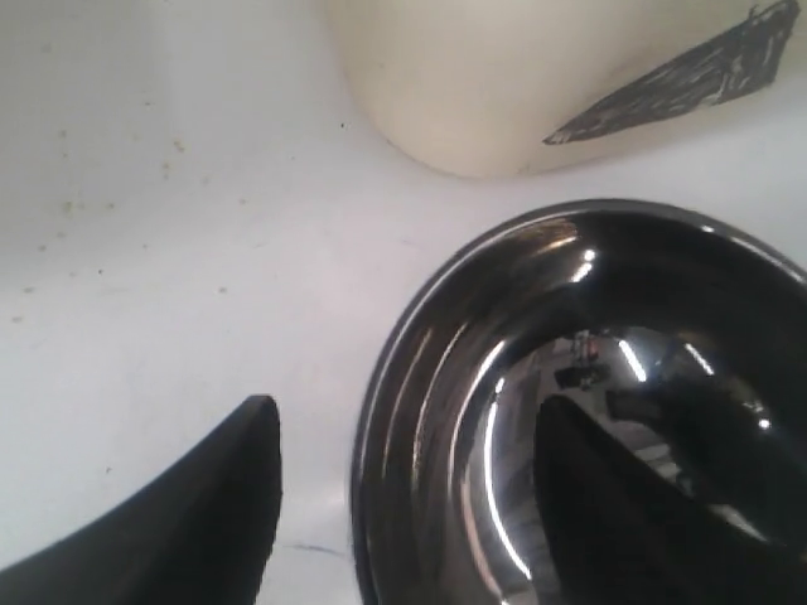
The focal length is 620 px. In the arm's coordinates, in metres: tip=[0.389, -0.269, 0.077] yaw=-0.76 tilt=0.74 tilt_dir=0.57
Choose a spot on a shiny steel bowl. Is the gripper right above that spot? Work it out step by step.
Shiny steel bowl: pixel (584, 427)
Spot straight below the gripper: (410, 440)
Offset right in the picture ≈ 0.023 m
Offset up in the picture ≈ 0.000 m
Picture right, in the arm's axes = (cos(yaw), sin(yaw)) = (cos(-0.76), sin(-0.76)) = (0.725, -0.689)
Picture up, in the arm's axes = (-sin(yaw), cos(yaw)) = (0.689, 0.725)
Move = offset right * picture right + offset up * picture up = 0.023 * (0.725, -0.689) + 0.000 * (0.689, 0.725) = (0.017, -0.016) m
Target = tip + move = (0.389, -0.269) + (0.017, -0.016) = (0.406, -0.285) m
Length of the move = sqrt(0.017^2 + (-0.016)^2) = 0.023 m
Lined up (within 0.02 m)? 0.023 >= 0.02, so no
